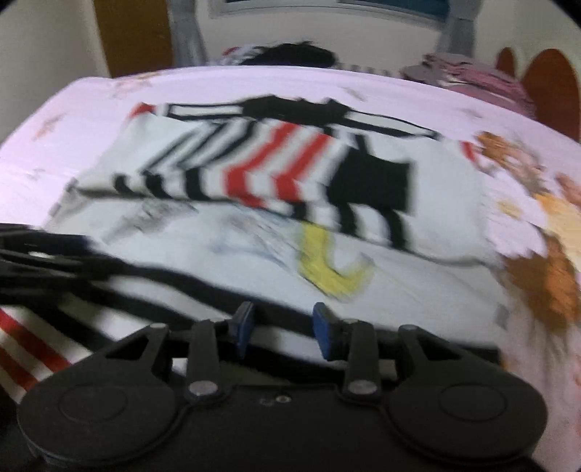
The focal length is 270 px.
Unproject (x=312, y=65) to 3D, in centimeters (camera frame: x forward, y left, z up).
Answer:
(112.0, -13.8, 90.0)

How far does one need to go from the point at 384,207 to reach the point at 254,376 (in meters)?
0.162

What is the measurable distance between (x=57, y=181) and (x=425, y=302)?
18.47 inches

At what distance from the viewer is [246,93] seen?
0.406 meters

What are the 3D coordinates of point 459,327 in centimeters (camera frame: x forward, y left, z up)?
(14.7, -11.6, -5.4)

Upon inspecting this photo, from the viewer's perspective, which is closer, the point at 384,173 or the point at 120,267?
the point at 120,267

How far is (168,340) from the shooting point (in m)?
0.081

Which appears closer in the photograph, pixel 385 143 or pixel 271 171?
pixel 271 171

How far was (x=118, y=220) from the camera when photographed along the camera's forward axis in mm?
220

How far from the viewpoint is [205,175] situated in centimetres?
22.8

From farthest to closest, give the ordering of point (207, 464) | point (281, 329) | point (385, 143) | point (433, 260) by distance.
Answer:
1. point (385, 143)
2. point (433, 260)
3. point (281, 329)
4. point (207, 464)

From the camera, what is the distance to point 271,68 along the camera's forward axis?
487 mm

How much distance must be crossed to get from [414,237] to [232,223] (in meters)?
0.143

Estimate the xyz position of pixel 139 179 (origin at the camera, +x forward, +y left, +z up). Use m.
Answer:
(0.232, 0.141, 0.066)

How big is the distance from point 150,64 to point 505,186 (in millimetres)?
2518

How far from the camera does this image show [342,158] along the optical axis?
9.84 inches

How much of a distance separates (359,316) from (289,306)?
0.145ft

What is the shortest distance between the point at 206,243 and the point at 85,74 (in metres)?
2.850

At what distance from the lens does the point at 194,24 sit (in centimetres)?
139.7

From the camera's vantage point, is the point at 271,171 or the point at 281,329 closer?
the point at 281,329

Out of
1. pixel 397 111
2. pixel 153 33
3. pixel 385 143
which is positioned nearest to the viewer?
pixel 385 143

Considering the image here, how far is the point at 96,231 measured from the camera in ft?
0.699

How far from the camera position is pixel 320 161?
24.6cm
